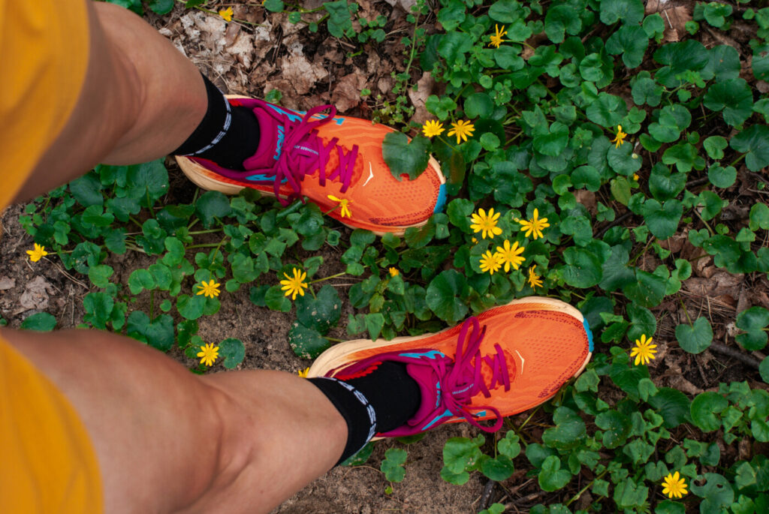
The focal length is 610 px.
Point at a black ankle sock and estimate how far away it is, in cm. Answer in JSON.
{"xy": [372, 403], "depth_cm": 54.8}
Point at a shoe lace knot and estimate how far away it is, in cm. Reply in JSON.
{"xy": [471, 375], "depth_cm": 62.9}
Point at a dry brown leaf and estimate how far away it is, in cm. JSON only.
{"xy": [716, 286], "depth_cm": 64.5}
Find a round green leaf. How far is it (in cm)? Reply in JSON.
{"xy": [319, 310], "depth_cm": 63.0}
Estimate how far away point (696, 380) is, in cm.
64.1
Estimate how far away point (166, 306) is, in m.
0.622
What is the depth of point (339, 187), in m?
0.619
